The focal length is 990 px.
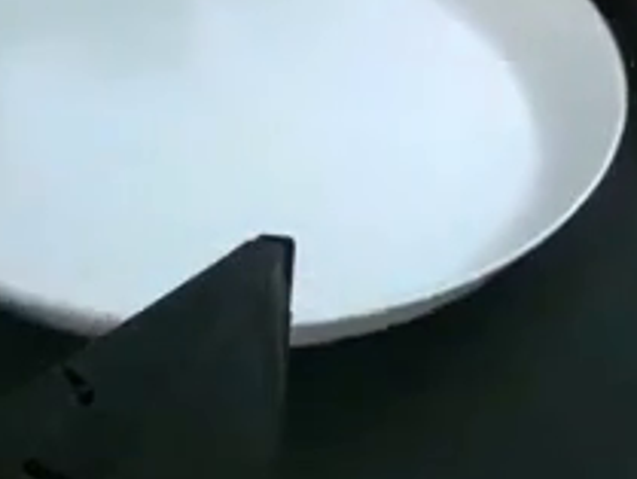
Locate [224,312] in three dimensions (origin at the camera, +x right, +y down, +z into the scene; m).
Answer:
(-0.008, 0.006, 0.087)

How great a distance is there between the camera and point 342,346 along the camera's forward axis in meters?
0.294

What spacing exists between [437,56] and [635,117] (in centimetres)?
7.8

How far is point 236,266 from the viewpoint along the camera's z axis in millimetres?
99

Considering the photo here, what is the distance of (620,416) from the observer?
0.896 feet

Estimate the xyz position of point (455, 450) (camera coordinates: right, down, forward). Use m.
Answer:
(0.037, 0.055, 0.270)

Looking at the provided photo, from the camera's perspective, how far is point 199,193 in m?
0.330

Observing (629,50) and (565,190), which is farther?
(629,50)

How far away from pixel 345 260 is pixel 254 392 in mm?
216

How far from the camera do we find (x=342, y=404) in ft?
0.923

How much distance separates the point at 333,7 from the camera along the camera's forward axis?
396mm

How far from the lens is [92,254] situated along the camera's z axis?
0.310m

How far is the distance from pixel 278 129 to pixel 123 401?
282 mm

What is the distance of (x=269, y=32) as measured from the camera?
38.5 centimetres

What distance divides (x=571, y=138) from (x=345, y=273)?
0.087 meters

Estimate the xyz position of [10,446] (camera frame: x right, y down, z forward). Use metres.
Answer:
(-0.019, 0.013, 0.066)

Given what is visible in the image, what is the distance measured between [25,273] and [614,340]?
0.171 m

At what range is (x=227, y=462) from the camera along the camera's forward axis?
0.274ft

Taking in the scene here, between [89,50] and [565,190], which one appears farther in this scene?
[89,50]

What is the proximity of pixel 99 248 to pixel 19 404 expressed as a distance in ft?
0.805
